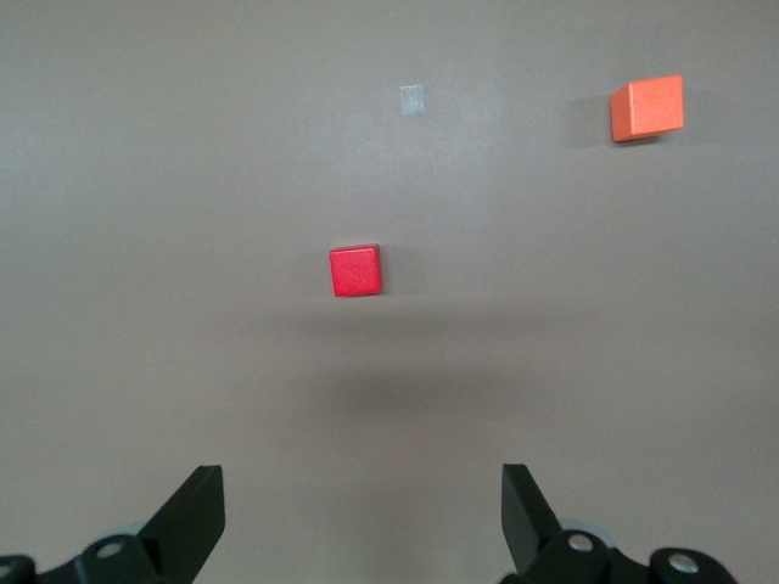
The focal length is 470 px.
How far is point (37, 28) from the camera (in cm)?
52.3
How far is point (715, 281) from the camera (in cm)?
52.0
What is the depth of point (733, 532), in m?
0.57
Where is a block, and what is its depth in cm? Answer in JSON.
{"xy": [648, 108], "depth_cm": 45.3}
